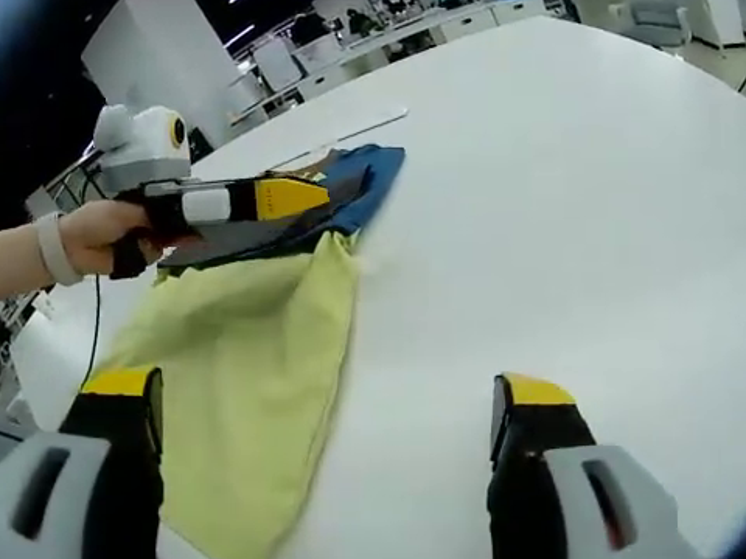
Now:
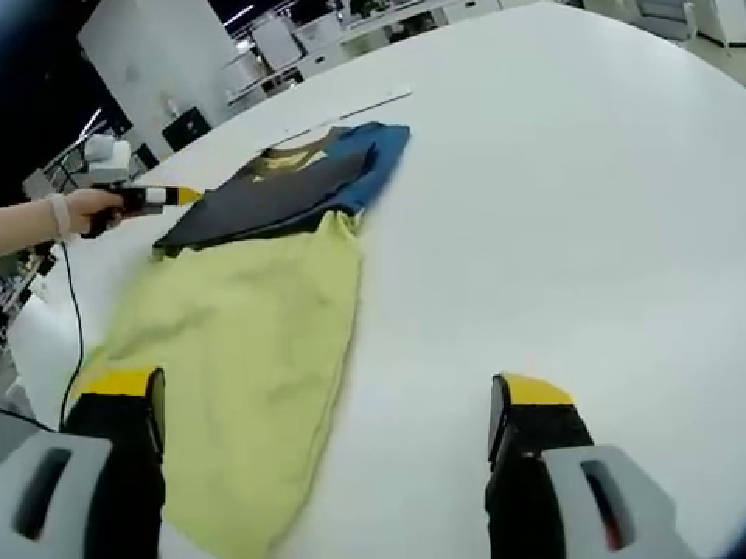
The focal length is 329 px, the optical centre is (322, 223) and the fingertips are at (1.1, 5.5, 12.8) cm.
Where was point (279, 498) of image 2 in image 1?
[278, 503]
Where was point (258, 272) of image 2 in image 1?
[258, 290]
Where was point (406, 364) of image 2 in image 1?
[400, 373]
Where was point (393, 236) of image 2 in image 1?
[390, 253]
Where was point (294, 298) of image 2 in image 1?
[293, 314]
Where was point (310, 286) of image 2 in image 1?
[307, 302]
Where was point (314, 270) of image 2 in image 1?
[312, 288]
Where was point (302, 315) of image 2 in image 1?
[300, 330]
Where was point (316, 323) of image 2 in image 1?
[313, 337]
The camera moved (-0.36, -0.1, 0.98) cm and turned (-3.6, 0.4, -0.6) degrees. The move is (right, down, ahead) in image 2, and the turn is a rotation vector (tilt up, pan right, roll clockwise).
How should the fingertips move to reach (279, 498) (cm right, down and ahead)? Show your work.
In image 1: (278, 503)
Lens distortion: too large to triangulate
Depth ≈ 10.7 cm
Right of the camera ≈ -1.9 cm
Down from the camera ≈ 12.3 cm
From the fingertips = (right, down, depth) − fingertips = (-1.9, 12.3, 10.7) − (1.1, 5.5, 12.8) = (-3.0, 6.8, -2.1) cm
Is that point where the fingertips would close? no
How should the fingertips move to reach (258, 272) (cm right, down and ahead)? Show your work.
In image 1: (258, 290)
Lens distortion: small
With the camera's turn undone = (258, 290) rotated by (3.6, -0.4, 0.6) degrees = (256, 268)
Shift in y = 268 − 272 = -4 px, too small to triangulate
Depth ≈ 25.4 cm
Right of the camera = (x − centre x) × depth ÷ focal length = (258 − 322) × 25.4 ÷ 329 = -4.9 cm
Down from the camera = (y − centre y) × depth ÷ focal length = (272 − 223) × 25.4 ÷ 329 = 3.8 cm
From the fingertips = (right, down, depth) − fingertips = (-4.9, 3.8, 25.4) − (1.1, 5.5, 12.8) = (-6.0, -1.7, 12.6) cm
Is that point where the fingertips would close? no
